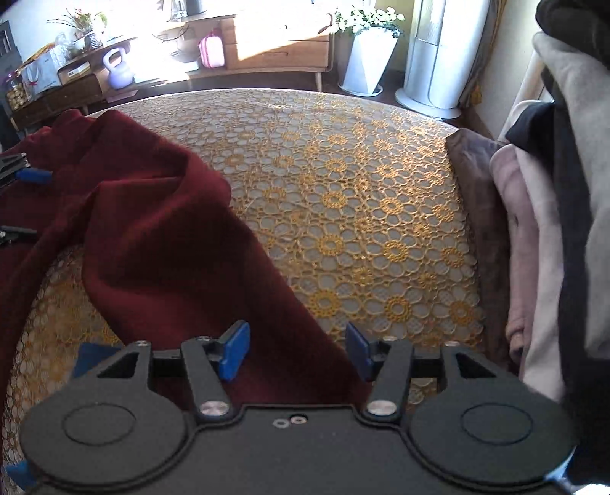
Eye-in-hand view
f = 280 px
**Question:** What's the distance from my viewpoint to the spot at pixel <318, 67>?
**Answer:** 1147 millimeters

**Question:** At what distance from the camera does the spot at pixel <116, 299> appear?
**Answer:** 155 millimeters

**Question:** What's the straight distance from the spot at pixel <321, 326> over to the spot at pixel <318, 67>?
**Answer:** 1396 millimeters

